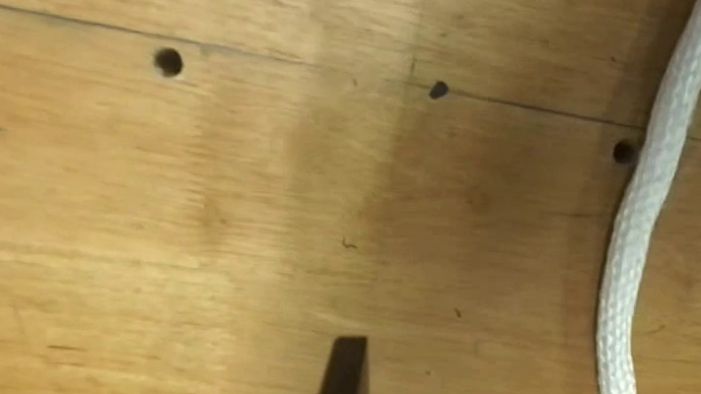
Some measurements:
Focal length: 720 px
I want to know how far the spot at <615, 100> is from the camera. Use cm. Tell me briefly.
Around 25.0 cm.
Tell me if the spot at <658, 169> is nearer to the camera than 40 cm. (Y/N)
Y
The spot at <659, 60> — depth? Use cm. Tell me briefly.
The depth is 24.7 cm.
